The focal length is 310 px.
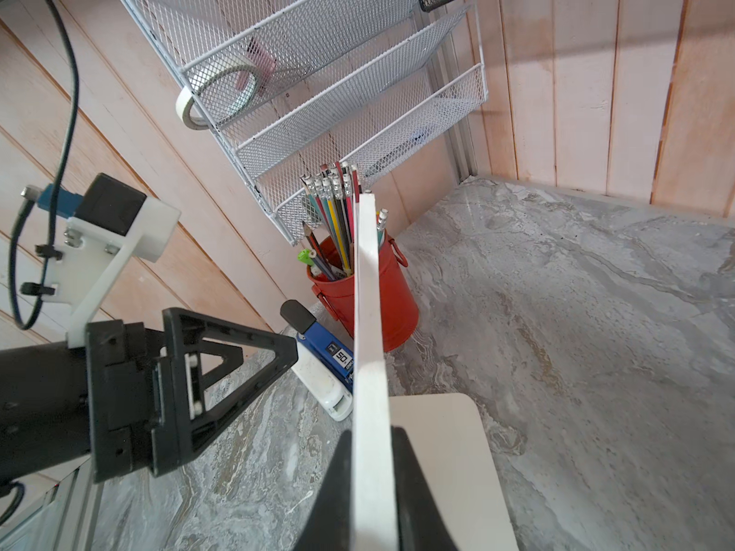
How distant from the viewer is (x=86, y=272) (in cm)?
17.1

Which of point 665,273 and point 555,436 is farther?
point 665,273

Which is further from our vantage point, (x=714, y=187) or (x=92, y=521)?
(x=92, y=521)

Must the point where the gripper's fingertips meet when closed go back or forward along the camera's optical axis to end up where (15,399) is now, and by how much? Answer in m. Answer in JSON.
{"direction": "forward", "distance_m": 0.030}

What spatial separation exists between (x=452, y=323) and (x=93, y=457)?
1.019 feet

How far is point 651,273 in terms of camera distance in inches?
11.53

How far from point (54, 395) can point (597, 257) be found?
1.435 feet

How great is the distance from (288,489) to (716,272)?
441 millimetres

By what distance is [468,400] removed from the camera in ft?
0.941

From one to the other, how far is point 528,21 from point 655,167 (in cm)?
23.1

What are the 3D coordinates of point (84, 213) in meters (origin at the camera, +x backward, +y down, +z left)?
(-0.167, -0.031, 0.151)

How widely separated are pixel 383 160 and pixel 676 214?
338 mm

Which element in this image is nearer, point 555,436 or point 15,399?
point 15,399

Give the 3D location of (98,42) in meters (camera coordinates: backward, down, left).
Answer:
(-0.336, -0.236, 0.290)

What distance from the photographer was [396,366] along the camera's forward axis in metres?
0.350

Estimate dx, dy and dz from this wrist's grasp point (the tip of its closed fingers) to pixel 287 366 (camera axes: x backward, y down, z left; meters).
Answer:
(-0.089, 0.000, 0.055)

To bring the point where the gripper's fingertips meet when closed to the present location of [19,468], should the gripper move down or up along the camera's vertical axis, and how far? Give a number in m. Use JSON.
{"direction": "down", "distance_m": 0.022}

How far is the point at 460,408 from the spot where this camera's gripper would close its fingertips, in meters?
0.214

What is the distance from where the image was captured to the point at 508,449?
0.817 ft

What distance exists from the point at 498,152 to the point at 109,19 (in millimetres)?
551

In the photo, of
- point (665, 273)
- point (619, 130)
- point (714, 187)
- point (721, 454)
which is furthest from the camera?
point (619, 130)

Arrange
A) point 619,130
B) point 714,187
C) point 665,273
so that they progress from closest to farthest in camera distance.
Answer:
point 665,273 → point 714,187 → point 619,130

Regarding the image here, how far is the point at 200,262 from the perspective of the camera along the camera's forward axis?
456mm

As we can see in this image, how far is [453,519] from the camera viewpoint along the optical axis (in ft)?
0.743

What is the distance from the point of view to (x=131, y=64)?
1.162ft

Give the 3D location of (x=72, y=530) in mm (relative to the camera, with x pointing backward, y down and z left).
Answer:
(-390, 293, 361)

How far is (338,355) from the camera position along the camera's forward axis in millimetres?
346
